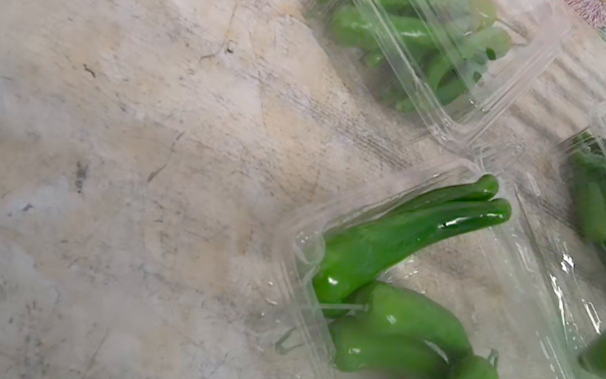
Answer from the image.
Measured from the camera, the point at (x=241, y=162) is 23.1 centimeters away.
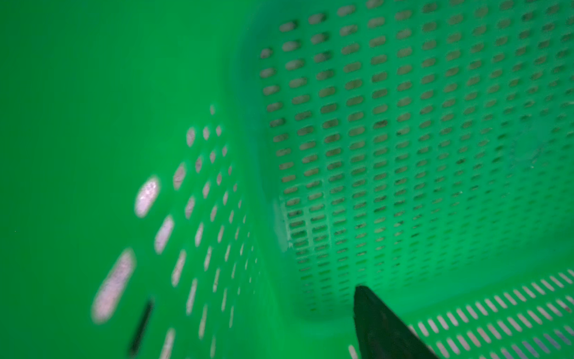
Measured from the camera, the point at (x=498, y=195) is 17.2 centimeters away.
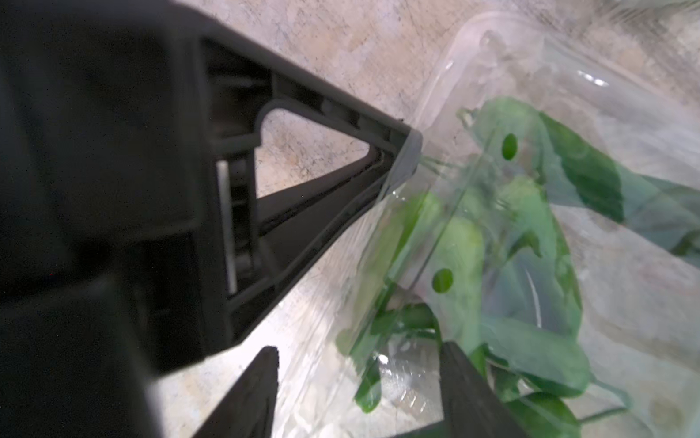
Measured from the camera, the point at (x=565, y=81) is 15.6 centimeters away.
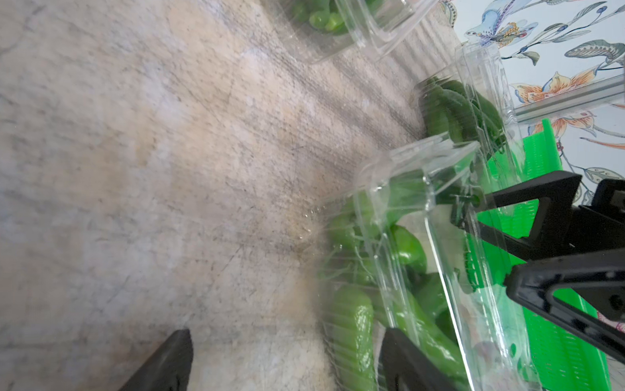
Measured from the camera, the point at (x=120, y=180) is 8.9 centimeters away.
